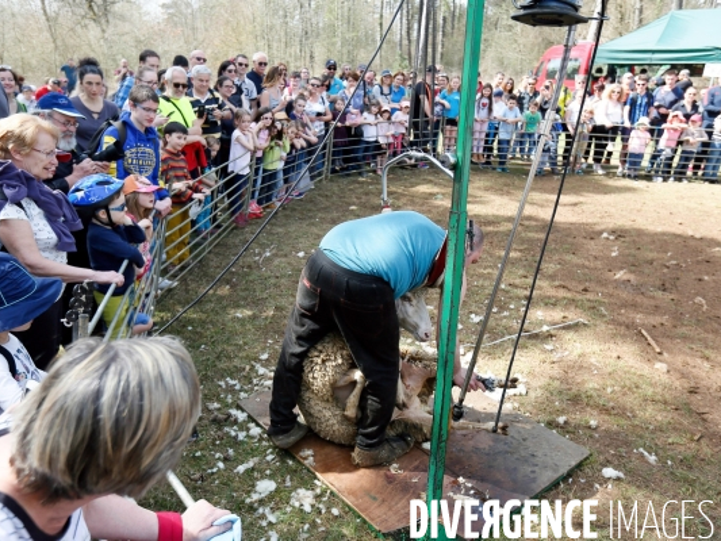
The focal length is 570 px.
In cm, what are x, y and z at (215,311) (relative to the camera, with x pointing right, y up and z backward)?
(-137, -39, -536)

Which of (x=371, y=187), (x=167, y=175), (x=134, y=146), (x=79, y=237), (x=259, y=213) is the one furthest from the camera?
(x=371, y=187)

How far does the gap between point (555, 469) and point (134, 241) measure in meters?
3.12

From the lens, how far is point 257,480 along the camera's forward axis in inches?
129

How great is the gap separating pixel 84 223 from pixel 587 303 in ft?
15.9

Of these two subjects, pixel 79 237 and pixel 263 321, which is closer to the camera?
pixel 79 237

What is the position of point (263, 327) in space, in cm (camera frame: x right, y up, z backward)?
(-88, -52, -511)

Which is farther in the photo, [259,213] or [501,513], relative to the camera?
[259,213]

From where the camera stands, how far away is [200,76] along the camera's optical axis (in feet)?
22.9

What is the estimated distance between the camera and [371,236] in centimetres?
298

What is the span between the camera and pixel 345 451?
3494 mm

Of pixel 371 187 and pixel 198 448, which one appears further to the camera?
pixel 371 187

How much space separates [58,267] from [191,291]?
106 inches

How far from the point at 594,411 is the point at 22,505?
3832 millimetres

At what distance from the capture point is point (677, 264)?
7226mm

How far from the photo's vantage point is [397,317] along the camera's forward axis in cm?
306

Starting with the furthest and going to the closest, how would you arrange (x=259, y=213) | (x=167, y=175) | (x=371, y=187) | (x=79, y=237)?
1. (x=371, y=187)
2. (x=259, y=213)
3. (x=167, y=175)
4. (x=79, y=237)

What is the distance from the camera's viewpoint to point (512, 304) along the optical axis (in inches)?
229

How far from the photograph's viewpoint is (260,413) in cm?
383

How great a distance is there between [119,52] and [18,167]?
26083mm

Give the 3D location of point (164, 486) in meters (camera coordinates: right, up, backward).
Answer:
(-1.09, -1.20, -3.15)

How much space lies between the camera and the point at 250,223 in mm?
8151

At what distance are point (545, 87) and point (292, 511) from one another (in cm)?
1406
